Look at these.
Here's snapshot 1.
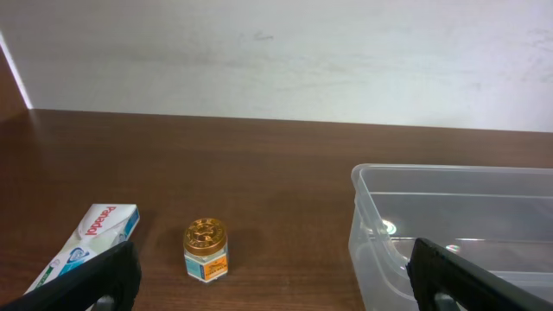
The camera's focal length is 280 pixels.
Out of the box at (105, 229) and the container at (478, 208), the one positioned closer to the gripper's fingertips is the box.
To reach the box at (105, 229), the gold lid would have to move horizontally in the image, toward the left.
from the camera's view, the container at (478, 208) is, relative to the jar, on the right.
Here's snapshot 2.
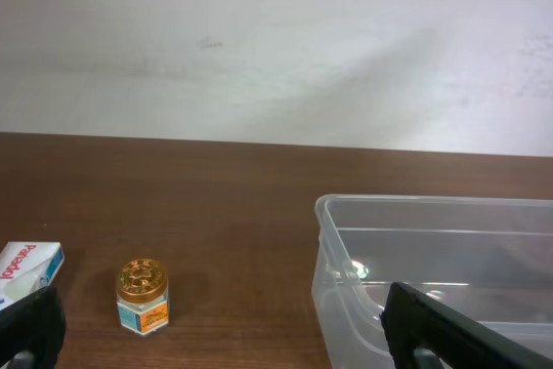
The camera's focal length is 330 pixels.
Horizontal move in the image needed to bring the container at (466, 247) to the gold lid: left.
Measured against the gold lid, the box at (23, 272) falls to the left in the image.
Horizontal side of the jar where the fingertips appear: right
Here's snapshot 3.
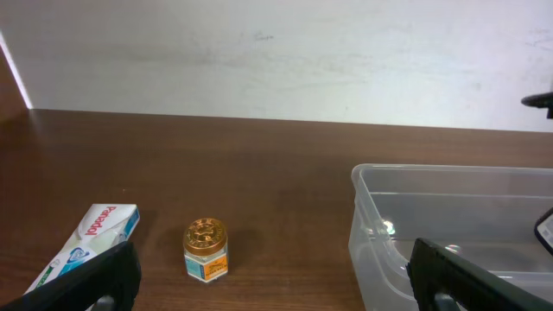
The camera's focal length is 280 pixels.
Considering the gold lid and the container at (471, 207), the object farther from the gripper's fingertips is the container.
